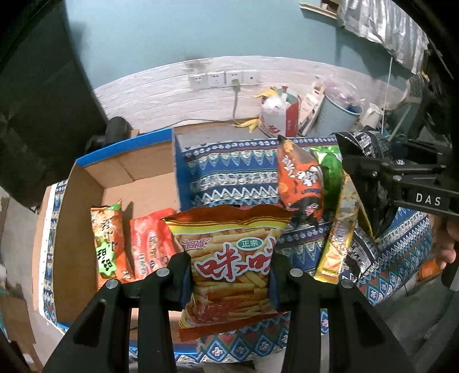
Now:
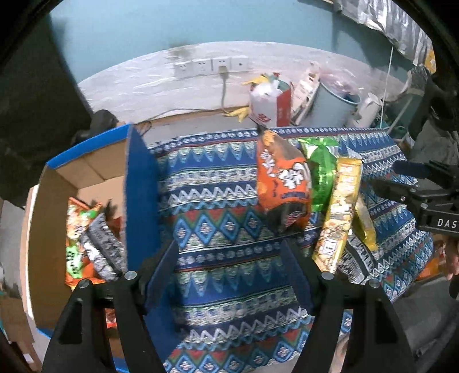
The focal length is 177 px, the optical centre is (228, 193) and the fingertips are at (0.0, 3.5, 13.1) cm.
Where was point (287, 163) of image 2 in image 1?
[304, 167]
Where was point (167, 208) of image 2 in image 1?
[201, 205]
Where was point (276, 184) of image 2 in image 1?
[296, 183]
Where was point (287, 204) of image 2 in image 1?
[306, 198]
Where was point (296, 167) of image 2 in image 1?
[312, 170]
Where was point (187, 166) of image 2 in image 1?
[217, 169]
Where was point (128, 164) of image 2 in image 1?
[175, 163]
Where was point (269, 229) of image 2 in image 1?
[290, 222]
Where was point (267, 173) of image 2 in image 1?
[288, 175]
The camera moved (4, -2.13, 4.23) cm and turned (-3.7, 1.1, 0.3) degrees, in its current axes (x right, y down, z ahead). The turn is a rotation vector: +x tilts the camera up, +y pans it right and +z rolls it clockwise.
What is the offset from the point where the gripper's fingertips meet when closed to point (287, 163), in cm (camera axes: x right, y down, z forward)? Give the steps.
Match in image 1: (304, 167)
Lens distortion: too large to triangulate
Estimated depth: about 21.9 cm
Right of the camera: about 7.7 cm
Down from the camera: about -3.9 cm
Offset = (right, down, depth) - fingertips = (7.7, -3.9, 21.9) - (0.0, 3.5, 13.1) = (7.7, -7.4, 8.8) cm
Would the fingertips close on that exact spot? no
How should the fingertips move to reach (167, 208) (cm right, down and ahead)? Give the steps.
Match in image 1: (201, 205)
Lens distortion: small
Corrected for the turn = (201, 205) rotated by (3.7, -1.1, -0.3) degrees = (198, 194)
Parallax in x = 198 - 167 = 31 px
Pixels from centre = 198 - 228 = -30 px
Depth = (focal length * move right - pixels from centre * move ahead) / parallax = (177 * 4 - (-30) * 4.23) / 31 = (708 - (-126.9)) / 31 = 834.9 / 31 = 26.9 cm
Right of the camera: about -9.6 cm
Down from the camera: about 2.3 cm
Offset = (right, down, depth) - fingertips = (-9.6, 2.3, 26.9) - (0.0, 3.5, 13.1) = (-9.6, -1.2, 13.8) cm
Would the fingertips close on that exact spot? no
